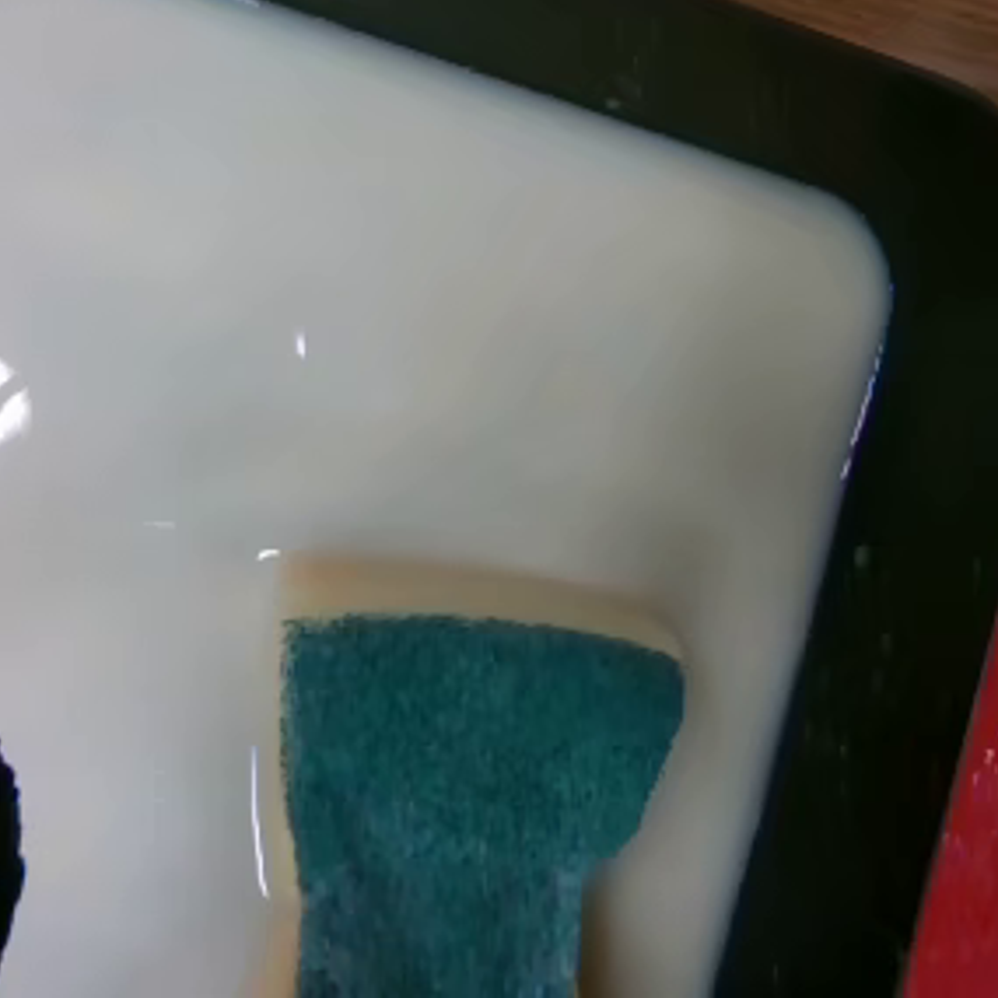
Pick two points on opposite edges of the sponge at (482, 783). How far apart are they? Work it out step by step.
Physical size ≈ 4.7 cm
Opposite edges: (281, 776), (652, 789)
Size in pixels = √((652 - 281)² + (789 - 776)²) = 371 px
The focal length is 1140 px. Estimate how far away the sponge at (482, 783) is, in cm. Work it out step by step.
Distance from the camera = focal length · physical size / size in pixels = 1140 · 4.7 / 371 = 14.4 cm
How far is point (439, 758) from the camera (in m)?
0.14
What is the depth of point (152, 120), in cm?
16.4
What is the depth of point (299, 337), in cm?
16.8
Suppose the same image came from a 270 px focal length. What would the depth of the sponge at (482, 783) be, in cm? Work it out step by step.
Distance from the camera = focal length · physical size / size in pixels = 270 · 4.7 / 371 = 3.4 cm
